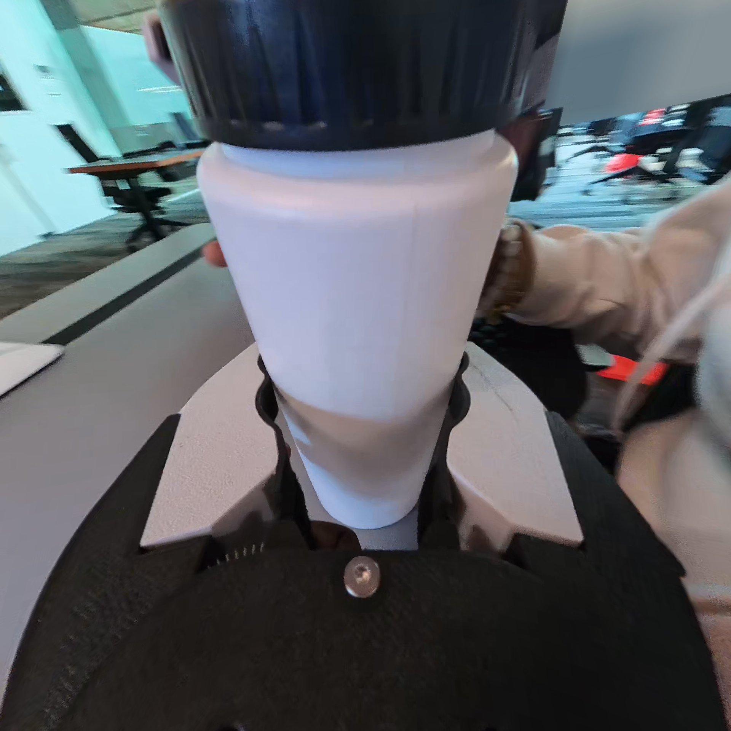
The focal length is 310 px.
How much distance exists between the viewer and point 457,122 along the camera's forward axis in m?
0.049

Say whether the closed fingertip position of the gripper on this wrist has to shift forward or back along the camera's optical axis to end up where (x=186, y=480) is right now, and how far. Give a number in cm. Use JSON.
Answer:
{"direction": "back", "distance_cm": 7.4}

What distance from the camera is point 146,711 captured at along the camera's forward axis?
3.7 centimetres

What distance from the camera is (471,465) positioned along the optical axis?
0.236 ft

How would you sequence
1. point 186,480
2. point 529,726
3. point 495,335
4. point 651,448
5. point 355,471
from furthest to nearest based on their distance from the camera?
point 495,335 > point 651,448 > point 355,471 > point 186,480 > point 529,726

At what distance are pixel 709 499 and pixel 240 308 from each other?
1.506ft

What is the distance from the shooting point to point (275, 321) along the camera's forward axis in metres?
0.075

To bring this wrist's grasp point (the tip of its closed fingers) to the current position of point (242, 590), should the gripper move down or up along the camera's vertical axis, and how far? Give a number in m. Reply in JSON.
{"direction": "down", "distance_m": 0.045}

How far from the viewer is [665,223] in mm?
255

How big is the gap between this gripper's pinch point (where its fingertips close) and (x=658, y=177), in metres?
4.086

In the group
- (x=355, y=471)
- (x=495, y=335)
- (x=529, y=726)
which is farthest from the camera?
(x=495, y=335)

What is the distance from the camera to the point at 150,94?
434.2 centimetres

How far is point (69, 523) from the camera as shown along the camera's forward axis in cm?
20.6

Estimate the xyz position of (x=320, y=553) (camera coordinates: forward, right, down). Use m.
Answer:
(0.052, -0.008, 0.032)

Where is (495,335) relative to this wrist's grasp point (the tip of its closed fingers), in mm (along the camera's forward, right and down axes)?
(143, 122, -18)

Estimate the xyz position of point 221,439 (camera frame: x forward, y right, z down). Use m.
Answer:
(0.079, -0.037, 0.019)

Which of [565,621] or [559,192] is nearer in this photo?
[565,621]

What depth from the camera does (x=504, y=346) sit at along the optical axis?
0.273m

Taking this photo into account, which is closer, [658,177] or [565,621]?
[565,621]

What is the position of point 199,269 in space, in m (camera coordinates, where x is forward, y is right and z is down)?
(0.549, -0.298, -0.172)

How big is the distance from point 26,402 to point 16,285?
3621mm

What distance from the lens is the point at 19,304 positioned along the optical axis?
91.90 inches

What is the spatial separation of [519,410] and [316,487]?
0.106 m

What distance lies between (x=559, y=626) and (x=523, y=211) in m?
3.448

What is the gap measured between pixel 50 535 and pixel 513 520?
28.6 centimetres

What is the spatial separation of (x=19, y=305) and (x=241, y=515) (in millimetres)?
3462

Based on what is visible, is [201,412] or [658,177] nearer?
[201,412]
